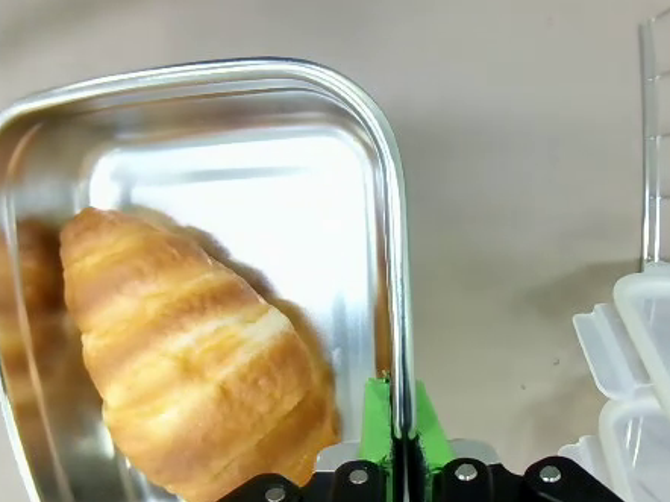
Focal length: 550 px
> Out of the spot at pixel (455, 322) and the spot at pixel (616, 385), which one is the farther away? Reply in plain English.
That would be the spot at pixel (455, 322).
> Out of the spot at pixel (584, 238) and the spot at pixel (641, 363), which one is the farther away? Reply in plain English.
That would be the spot at pixel (584, 238).
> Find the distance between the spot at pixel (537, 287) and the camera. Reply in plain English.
About 12.3 inches from the camera.
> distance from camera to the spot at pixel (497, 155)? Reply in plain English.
Approximately 12.2 inches.
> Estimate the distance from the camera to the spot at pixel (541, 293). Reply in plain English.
Roughly 12.3 inches.
